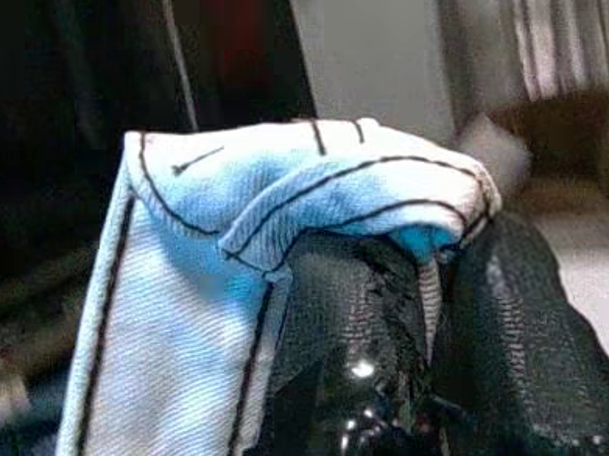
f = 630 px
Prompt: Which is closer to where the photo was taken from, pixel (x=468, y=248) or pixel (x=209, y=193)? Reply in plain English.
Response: That would be pixel (x=468, y=248).

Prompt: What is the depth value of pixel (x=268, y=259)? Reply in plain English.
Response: About 0.093 meters from the camera.

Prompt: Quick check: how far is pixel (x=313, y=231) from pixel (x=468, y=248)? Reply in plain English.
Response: About 0.020 meters.

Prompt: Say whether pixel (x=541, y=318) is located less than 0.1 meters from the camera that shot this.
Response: yes

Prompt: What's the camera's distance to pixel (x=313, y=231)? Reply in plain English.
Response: It's 0.083 meters away.

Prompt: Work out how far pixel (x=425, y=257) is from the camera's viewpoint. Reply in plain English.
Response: Pixel (x=425, y=257) sits about 0.079 meters away.

